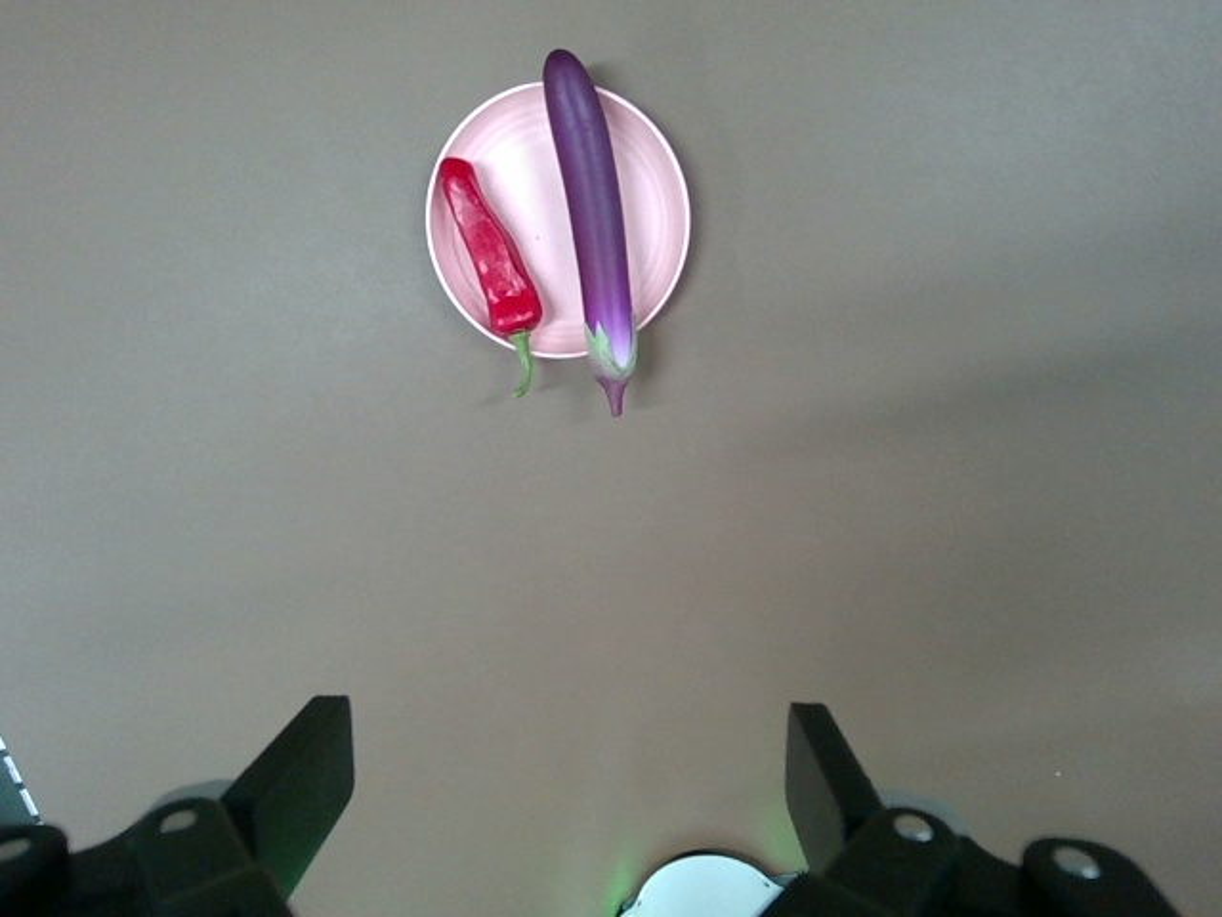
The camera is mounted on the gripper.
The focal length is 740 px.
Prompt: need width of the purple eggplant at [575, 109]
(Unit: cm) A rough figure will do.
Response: 3 centimetres

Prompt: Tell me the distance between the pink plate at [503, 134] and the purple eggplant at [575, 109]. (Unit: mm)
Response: 84 millimetres

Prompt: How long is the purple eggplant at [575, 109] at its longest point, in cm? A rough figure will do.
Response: 23 centimetres

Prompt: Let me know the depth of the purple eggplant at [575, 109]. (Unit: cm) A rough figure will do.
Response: 49 centimetres

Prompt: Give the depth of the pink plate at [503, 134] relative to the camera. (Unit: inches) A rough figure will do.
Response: 22 inches

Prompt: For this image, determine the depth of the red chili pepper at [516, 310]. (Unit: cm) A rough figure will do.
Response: 55 centimetres

